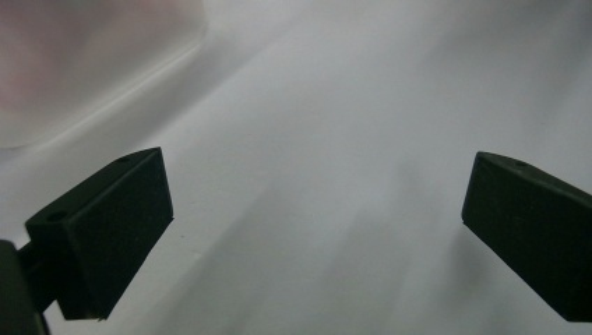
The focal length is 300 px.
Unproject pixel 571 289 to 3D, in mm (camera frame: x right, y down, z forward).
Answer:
(56, 25, 61)

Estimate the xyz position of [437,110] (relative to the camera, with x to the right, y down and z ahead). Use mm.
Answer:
(69, -28, 148)

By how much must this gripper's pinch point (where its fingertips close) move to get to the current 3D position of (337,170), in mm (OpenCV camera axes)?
(8, -1, 23)

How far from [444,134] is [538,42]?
0.287 feet

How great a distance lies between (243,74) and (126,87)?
0.211ft

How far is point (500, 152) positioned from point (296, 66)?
109mm

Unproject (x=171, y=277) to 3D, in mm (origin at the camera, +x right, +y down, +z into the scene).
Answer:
(-48, 42, 117)

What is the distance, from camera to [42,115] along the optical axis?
142 mm

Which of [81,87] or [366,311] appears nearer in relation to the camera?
[366,311]

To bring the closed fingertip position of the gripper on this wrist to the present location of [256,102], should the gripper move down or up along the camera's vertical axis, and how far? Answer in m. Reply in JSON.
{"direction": "up", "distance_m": 0.036}

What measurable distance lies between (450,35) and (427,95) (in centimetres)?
5.0

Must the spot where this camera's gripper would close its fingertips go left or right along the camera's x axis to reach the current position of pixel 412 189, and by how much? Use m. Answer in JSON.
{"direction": "right", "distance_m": 0.040}

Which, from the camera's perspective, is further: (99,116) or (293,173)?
(99,116)

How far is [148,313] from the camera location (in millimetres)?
111

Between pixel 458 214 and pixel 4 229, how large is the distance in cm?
19.2

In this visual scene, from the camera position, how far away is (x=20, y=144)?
14.8cm

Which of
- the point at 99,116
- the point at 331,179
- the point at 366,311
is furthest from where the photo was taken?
the point at 99,116

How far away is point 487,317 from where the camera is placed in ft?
0.340

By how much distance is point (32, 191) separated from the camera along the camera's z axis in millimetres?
139

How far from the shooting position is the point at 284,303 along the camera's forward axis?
0.360ft

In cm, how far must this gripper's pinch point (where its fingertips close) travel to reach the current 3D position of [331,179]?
2.3

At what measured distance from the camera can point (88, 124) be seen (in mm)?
157

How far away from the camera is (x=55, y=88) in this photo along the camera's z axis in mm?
138

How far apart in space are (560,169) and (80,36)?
8.51 inches

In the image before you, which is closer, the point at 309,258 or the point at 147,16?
the point at 309,258

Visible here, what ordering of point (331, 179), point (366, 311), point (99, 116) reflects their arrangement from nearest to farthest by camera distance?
point (366, 311) → point (331, 179) → point (99, 116)

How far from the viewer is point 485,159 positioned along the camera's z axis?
0.074 meters
